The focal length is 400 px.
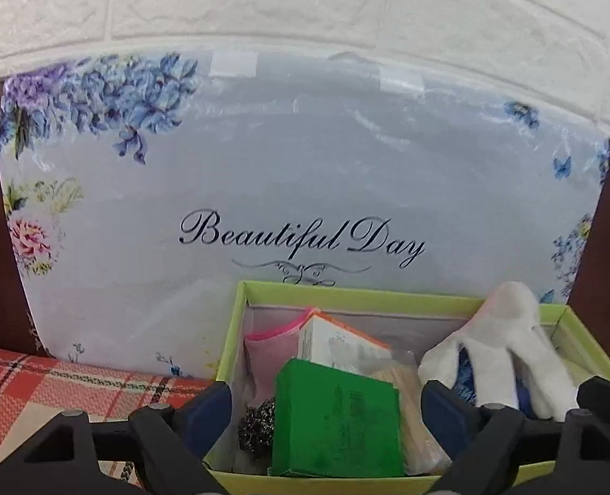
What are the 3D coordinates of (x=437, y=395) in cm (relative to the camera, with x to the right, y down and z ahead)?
(4.3, 4.8, 11.8)

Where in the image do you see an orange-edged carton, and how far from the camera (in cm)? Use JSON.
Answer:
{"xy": [337, 340], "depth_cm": 23.8}

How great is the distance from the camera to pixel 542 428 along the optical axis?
78mm

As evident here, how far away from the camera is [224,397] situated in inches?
4.96

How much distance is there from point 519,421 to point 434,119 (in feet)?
0.691

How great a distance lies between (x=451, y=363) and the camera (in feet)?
0.702

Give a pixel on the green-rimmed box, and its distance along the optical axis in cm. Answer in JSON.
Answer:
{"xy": [403, 302], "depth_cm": 28.7}

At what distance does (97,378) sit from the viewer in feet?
0.972

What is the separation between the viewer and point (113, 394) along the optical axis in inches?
11.08

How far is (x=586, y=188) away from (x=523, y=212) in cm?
6.6

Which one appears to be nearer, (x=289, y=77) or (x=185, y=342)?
(x=289, y=77)

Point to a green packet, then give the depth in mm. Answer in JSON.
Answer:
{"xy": [340, 426], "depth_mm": 170}

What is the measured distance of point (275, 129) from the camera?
245 mm

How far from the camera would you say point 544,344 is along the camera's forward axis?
7.77 inches

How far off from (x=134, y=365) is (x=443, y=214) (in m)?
0.285

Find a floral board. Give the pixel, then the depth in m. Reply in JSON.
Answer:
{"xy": [305, 185], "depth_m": 0.260}

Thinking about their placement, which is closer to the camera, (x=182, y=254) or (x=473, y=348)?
(x=473, y=348)

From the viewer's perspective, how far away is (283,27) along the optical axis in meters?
0.241

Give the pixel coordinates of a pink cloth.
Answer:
[273,356]

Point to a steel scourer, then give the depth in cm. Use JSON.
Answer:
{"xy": [257, 428], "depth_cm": 21.3}

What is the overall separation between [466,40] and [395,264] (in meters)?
0.176

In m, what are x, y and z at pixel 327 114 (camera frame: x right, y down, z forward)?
(0.014, -0.085, 0.243)

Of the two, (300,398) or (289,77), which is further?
(289,77)
